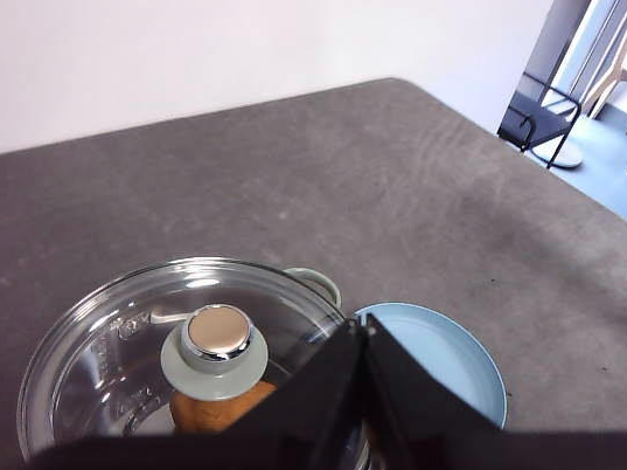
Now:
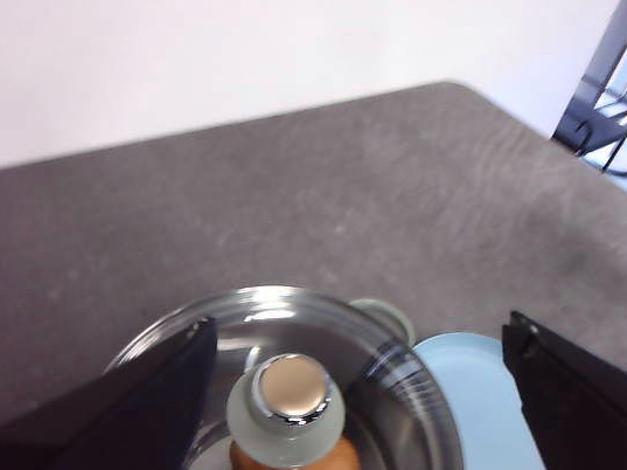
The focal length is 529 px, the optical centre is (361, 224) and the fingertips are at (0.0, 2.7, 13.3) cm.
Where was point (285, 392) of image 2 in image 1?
[212, 334]
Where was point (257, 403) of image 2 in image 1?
[187, 346]
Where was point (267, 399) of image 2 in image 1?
[196, 340]
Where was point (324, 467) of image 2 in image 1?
[249, 401]
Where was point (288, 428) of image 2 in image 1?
[215, 364]
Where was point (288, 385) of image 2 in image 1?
[215, 328]
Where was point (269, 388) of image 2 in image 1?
[197, 331]
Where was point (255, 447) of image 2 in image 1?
[187, 384]
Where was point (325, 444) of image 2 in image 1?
[249, 380]
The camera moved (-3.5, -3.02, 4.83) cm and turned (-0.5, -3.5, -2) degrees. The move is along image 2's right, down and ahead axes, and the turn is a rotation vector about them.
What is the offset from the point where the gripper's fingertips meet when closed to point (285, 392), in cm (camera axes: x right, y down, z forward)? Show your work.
In image 1: (212, 334)
Lens distortion: small
With the camera's turn undone = (212, 334) rotated by (0.5, 3.5, 2) degrees = (243, 323)
Parallax in y = 323 - 392 = -69 px
Pixels from centre = 323 - 224 = 99 px
Depth = (focal length * move down - pixels from centre * move ahead) / parallax = (529 * (-3.02) - 99 * 4.83) / (-69) = (-1597.58 - 478.17) / (-69) = -2075.75 / (-69) = 30.1 cm
Right of the camera = (x - centre x) * depth / focal length = (285 - 361) * 30.1 / 529 = -4.3 cm
Down from the camera = (y - centre y) * depth / focal length = (392 - 224) * 30.1 / 529 = 9.6 cm
From the fingertips = (right, down, depth) - fingertips = (-4.3, 9.6, 30.1) - (0.0, 2.7, 13.3) = (-4.3, 6.9, 16.8) cm
Between the fingers? no
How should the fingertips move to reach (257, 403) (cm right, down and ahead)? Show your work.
In image 1: (187, 346)
Lens distortion: small
With the camera's turn undone = (187, 346) rotated by (0.5, 3.5, 2) degrees = (218, 334)
Parallax in y = 334 - 403 = -69 px
Pixels from centre = 334 - 224 = 110 px
Depth = (focal length * move down - pixels from centre * move ahead) / parallax = (529 * (-3.02) - 110 * 4.83) / (-69) = (-1597.58 - 531.3) / (-69) = -2128.88 / (-69) = 30.9 cm
Right of the camera = (x - centre x) * depth / focal length = (257 - 361) * 30.9 / 529 = -6.1 cm
Down from the camera = (y - centre y) * depth / focal length = (403 - 224) * 30.9 / 529 = 10.5 cm
From the fingertips = (right, down, depth) - fingertips = (-6.1, 10.5, 30.9) - (0.0, 2.7, 13.3) = (-6.1, 7.8, 17.6) cm
Between the fingers? no
